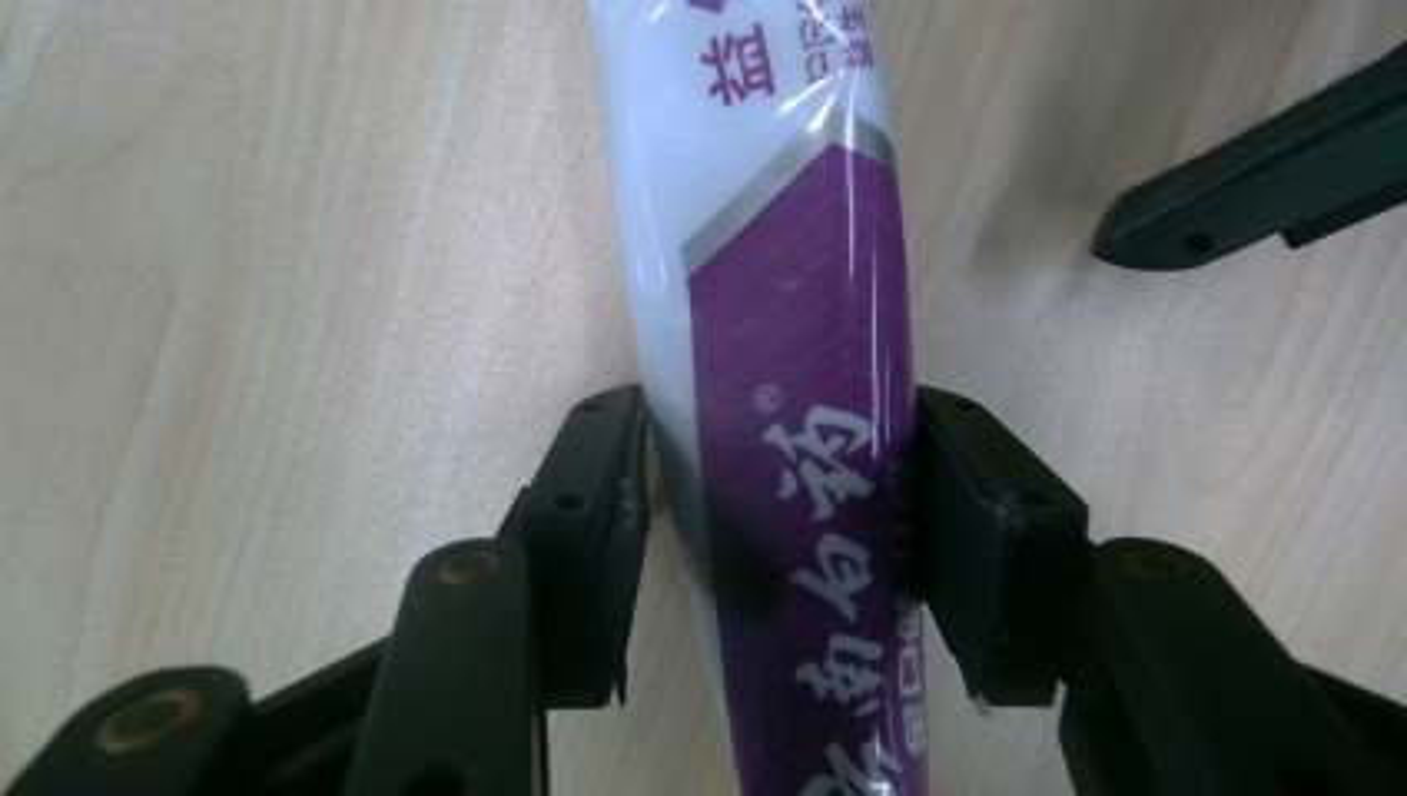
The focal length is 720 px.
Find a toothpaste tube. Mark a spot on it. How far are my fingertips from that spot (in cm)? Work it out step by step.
Where the fingertips would meet: pixel (769, 439), depth ≈ 11.2 cm
Toothpaste tube: pixel (741, 77), depth ≈ 7.4 cm
Ahead = object depth - fingertip depth = 7.4 - 11.2 = -3.8 cm
Right of the fingertips ≈ -0.6 cm
Down from the fingertips ≈ -4.0 cm
Distance = sqrt(ahead^2 + right^2 + down^2) = sqrt((-3.8)^2 + (-0.6)^2 + (-4.0)^2) = 5.5 cm
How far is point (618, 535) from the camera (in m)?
0.074
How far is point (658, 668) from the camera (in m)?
0.113
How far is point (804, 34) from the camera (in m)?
0.072
